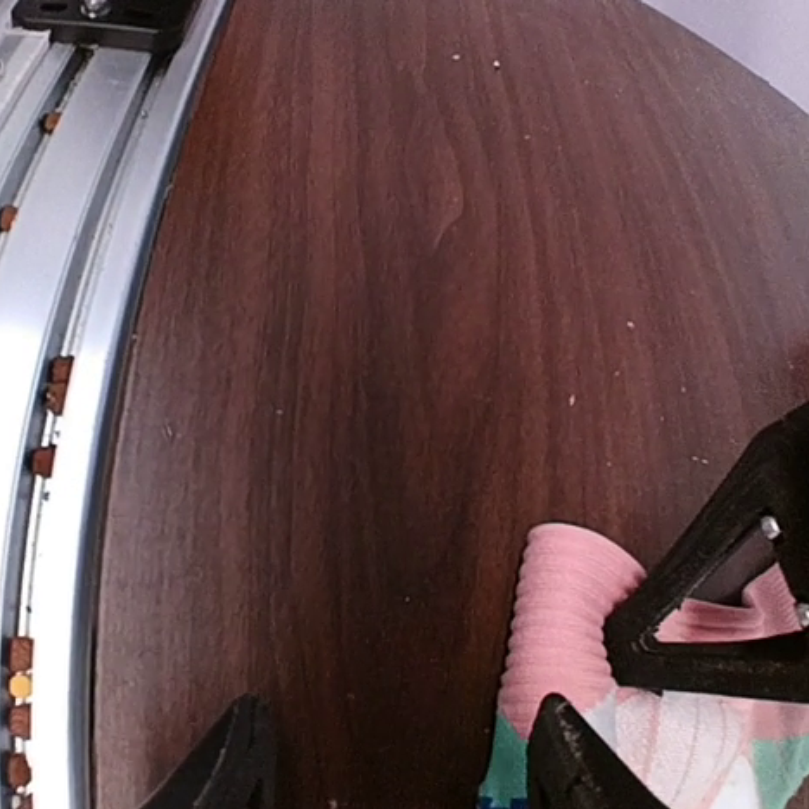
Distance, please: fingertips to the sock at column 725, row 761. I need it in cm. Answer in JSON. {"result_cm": 13.3}
